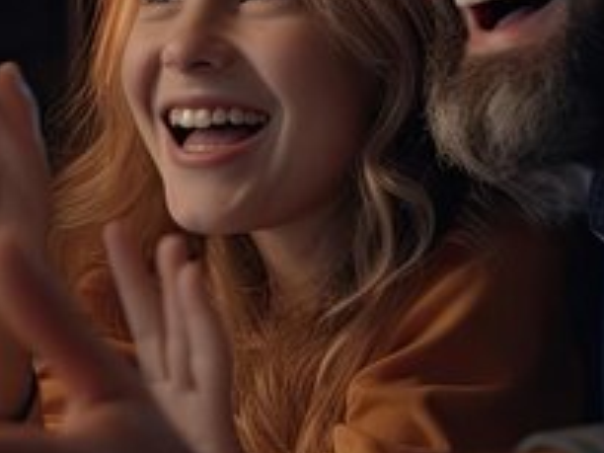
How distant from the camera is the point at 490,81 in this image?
4.04 ft

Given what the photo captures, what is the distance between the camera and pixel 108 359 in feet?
2.00

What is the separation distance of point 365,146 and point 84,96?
0.43m

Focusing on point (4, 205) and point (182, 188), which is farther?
point (182, 188)

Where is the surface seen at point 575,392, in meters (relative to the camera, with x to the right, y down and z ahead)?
(0.15, 0.09, 1.29)

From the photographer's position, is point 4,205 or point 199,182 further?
point 199,182

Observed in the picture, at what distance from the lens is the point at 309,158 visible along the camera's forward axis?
4.50 feet

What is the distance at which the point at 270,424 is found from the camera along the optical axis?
136 cm

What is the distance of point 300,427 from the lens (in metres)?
1.35

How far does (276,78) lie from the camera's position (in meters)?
1.37

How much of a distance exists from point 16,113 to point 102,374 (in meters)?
0.54

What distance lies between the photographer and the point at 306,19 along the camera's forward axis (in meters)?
1.38

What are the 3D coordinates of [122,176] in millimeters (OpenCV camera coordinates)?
(-123, -34, 1562)

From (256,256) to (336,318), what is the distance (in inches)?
4.9

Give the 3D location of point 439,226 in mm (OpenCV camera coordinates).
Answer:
(81, 0, 1356)

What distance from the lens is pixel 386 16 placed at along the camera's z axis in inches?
54.4

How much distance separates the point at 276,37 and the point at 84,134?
1.44ft

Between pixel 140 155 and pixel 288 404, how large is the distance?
0.90 feet

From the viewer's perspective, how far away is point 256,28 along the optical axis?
1382 mm

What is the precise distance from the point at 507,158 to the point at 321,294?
0.21 m
